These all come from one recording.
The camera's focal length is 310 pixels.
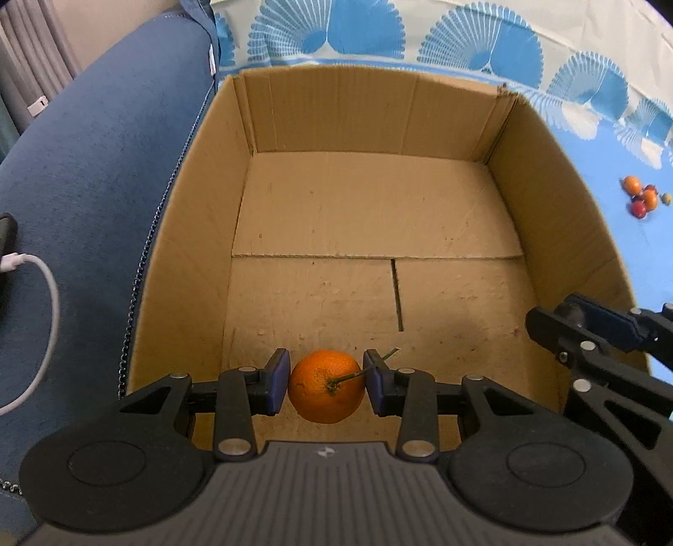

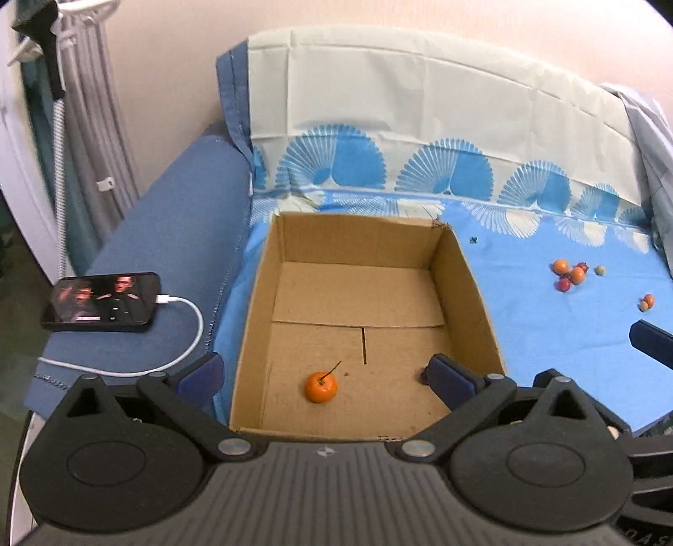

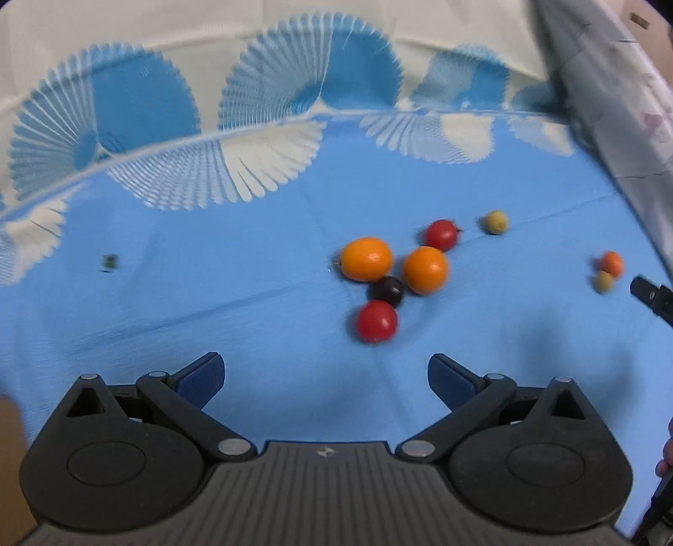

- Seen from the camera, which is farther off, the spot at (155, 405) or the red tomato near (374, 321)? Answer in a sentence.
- From the camera's viewpoint, the farther of the spot at (155, 405) and the red tomato near (374, 321) is the red tomato near (374, 321).
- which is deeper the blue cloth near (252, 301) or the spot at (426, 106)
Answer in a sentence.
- When the blue cloth near (252, 301) and the spot at (426, 106) are compared by camera distance, the farther is the spot at (426, 106).
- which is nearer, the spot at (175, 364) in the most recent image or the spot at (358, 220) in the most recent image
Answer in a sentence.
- Of the spot at (175, 364) in the most recent image and the spot at (358, 220) in the most recent image, the shallower in depth is the spot at (175, 364) in the most recent image.
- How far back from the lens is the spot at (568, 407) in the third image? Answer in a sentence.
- The spot at (568, 407) in the third image is at a depth of 69 millimeters.
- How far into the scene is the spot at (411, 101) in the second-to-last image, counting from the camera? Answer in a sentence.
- The distance between the lens and the spot at (411, 101) in the second-to-last image is 625 millimeters.
